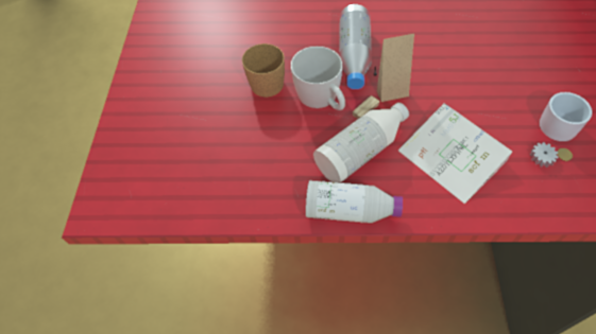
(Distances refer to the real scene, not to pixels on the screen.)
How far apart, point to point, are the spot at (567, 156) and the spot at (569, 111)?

0.09 meters

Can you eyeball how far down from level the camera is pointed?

58°

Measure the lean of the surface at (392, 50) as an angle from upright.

12°

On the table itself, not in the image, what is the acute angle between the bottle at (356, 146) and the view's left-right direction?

40°

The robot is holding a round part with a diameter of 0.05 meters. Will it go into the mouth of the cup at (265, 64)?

Yep

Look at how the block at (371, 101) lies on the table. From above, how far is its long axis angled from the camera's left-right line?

45°

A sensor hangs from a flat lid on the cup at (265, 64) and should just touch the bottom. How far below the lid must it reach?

0.06 meters

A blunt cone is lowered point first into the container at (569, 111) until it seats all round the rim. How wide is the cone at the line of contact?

0.06 meters

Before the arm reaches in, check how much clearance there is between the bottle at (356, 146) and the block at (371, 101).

0.02 meters

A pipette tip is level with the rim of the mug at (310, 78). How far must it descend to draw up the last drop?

0.07 meters

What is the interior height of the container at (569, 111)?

0.05 meters

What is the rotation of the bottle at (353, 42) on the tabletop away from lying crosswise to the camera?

87°

